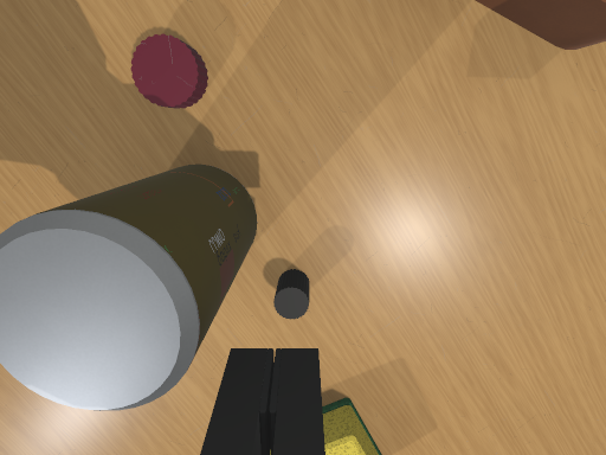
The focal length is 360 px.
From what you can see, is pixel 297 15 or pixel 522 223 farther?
pixel 522 223

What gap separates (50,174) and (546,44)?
28.5 cm

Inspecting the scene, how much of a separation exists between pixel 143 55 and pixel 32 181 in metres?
0.11

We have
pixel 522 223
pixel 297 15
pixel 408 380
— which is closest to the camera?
pixel 297 15

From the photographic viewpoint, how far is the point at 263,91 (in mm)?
200

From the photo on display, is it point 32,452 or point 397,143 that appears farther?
point 32,452

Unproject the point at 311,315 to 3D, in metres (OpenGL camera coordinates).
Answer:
(0.006, -0.057, -0.237)

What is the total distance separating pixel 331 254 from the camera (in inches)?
8.84

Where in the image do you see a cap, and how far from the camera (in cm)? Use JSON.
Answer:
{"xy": [292, 294], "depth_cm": 20.4}

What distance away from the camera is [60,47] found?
7.74 inches

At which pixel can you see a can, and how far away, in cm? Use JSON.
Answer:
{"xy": [121, 286], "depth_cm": 9.9}

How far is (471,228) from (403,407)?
134 millimetres

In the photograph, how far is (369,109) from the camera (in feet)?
0.66

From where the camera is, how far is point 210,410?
0.26 meters

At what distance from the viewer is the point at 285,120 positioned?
203mm

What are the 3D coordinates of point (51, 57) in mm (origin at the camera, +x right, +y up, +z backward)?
(-137, 93, -198)

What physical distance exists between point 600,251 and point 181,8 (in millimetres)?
276

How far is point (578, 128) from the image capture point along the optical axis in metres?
0.20

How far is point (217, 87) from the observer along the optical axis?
0.655ft
